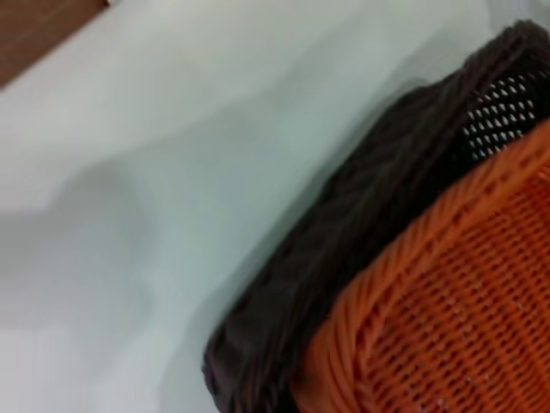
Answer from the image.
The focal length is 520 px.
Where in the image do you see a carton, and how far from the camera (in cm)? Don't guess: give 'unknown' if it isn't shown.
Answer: unknown
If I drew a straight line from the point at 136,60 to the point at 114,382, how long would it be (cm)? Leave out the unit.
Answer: 16.0
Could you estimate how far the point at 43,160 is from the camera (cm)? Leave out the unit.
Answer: 23.3
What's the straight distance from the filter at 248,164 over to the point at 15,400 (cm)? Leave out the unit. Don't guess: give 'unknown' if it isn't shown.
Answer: unknown
